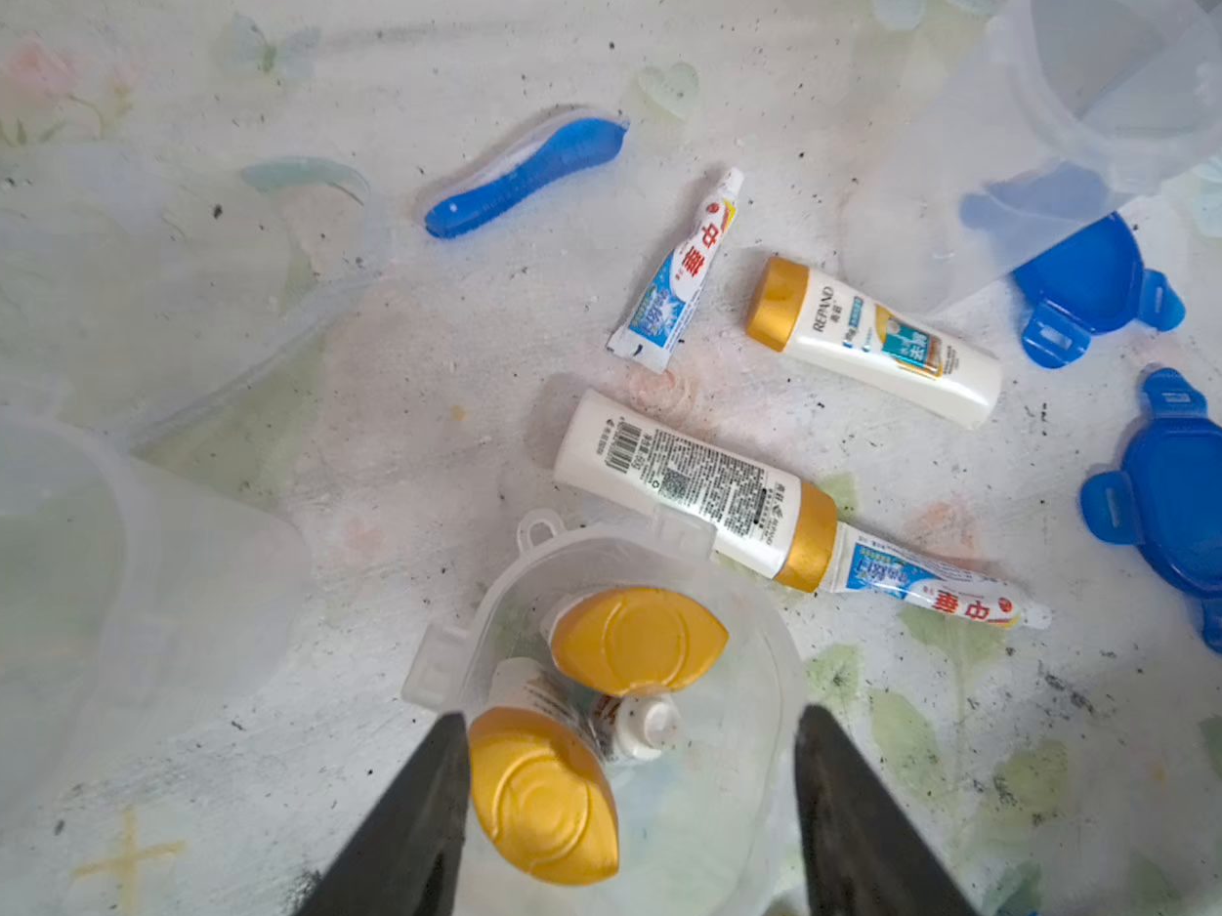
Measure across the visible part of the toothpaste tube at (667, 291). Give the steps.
Real span ≈ 9.9 cm
Opposite edges: (634, 360), (728, 170)
Apparent span = √((728 − 634)² + (360 − 170)²) = 212 px
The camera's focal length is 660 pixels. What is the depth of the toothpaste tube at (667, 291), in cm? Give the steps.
Distance from the camera = focal length × real span / apparent span = 660 × 9.9 / 212 = 30.8 cm
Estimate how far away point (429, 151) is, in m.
0.308
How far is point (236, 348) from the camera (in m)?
0.268
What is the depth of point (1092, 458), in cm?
32.7
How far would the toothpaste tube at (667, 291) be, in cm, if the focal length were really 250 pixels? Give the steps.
Distance from the camera = focal length × real span / apparent span = 250 × 9.9 / 212 = 11.7 cm
